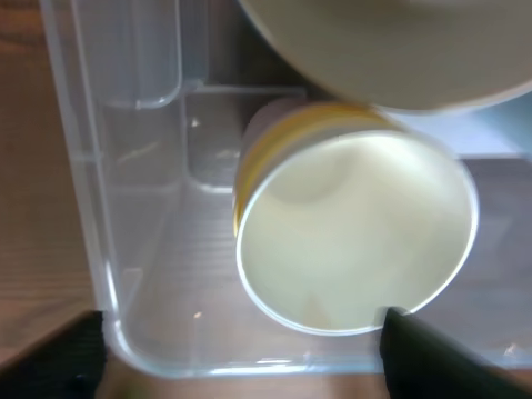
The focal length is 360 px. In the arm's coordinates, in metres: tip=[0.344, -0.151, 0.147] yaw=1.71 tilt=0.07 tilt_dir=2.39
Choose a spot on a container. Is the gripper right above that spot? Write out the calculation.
Container: pixel (169, 71)
Spot straight below the gripper: (221, 154)
Offset right in the picture ≈ -0.032 m
Offset up in the picture ≈ 0.052 m
Picture right, in the arm's axes = (cos(yaw), sin(yaw)) = (cos(1.71), sin(1.71)) = (-0.139, 0.990)
Picture up, in the arm's axes = (-sin(yaw), cos(yaw)) = (-0.990, -0.139)
Move = offset right * picture right + offset up * picture up = -0.032 * (-0.139, 0.990) + 0.052 * (-0.990, -0.139) = (-0.047, -0.039) m
Goal = tip + move = (0.344, -0.151) + (-0.047, -0.039) = (0.297, -0.190) m
Distance to move = sqrt((-0.047)^2 + (-0.039)^2) = 0.061 m
Lined up (within 0.02 m)? 0.061 >= 0.02, so no
